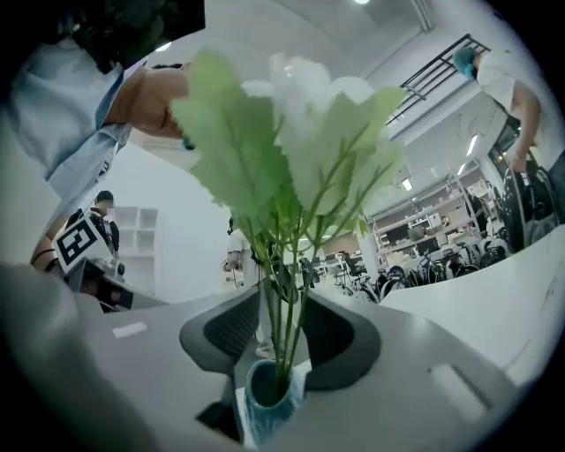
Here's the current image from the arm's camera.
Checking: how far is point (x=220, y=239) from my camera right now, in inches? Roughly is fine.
about 77 in
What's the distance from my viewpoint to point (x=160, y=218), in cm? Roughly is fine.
about 148 cm
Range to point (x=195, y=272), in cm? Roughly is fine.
about 159 cm
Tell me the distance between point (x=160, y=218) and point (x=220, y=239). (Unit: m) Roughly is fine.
about 0.93 m
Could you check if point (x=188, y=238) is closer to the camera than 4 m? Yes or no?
yes
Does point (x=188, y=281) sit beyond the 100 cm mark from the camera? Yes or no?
yes
